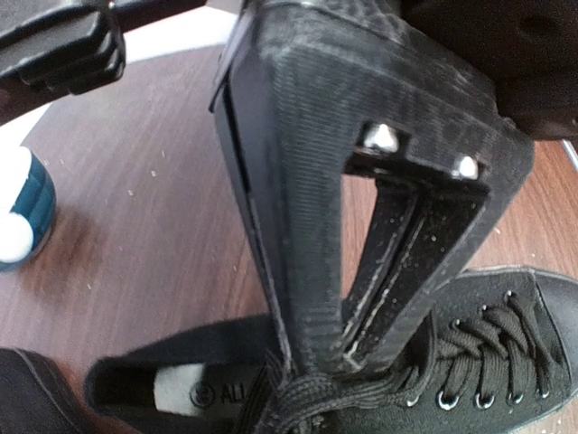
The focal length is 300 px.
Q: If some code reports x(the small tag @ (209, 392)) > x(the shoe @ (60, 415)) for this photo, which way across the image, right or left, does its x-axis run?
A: Right
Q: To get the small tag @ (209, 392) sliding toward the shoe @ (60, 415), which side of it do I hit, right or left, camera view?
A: Right
